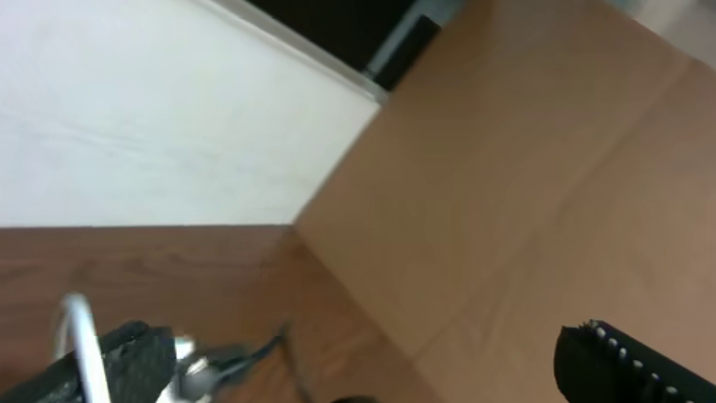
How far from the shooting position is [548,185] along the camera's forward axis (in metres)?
0.855

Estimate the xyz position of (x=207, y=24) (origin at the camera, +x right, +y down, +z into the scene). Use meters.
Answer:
(-0.185, -0.217, 0.563)

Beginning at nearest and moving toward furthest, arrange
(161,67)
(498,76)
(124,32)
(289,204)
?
(124,32) < (161,67) < (498,76) < (289,204)

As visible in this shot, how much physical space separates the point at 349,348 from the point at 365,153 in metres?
0.413

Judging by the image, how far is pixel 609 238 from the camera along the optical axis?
0.809m

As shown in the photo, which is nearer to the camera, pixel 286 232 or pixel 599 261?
pixel 599 261

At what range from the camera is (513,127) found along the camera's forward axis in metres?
0.883

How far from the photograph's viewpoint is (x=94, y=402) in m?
0.075

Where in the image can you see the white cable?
(86, 352)

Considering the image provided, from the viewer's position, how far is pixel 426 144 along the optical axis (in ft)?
3.162

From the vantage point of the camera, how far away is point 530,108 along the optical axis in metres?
0.869

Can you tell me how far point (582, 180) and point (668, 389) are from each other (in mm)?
847

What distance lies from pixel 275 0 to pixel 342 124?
30.0 centimetres

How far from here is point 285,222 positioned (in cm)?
109.5

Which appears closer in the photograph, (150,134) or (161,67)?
(161,67)

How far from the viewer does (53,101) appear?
498 millimetres

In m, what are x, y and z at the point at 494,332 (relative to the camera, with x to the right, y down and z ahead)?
(0.264, 0.252, 0.896)

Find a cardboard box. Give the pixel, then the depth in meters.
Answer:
(580, 140), 0.830 meters

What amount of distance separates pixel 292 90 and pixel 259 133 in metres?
0.091
